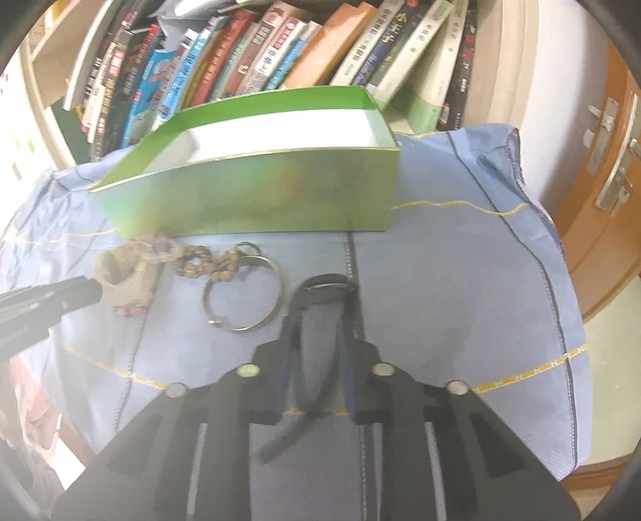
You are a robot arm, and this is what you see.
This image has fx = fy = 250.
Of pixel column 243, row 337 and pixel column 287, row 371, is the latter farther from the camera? no
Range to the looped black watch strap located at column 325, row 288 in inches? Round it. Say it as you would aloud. six inches
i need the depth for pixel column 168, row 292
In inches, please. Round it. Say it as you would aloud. seven inches
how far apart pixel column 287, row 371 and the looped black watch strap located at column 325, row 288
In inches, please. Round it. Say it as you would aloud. three inches
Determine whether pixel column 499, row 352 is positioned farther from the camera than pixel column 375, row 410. yes
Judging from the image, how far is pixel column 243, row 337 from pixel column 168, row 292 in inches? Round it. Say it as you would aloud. three inches
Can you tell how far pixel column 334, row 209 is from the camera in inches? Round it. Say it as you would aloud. seven inches
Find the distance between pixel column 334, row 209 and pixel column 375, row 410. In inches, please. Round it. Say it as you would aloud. six inches
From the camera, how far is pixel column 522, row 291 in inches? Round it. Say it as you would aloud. six inches
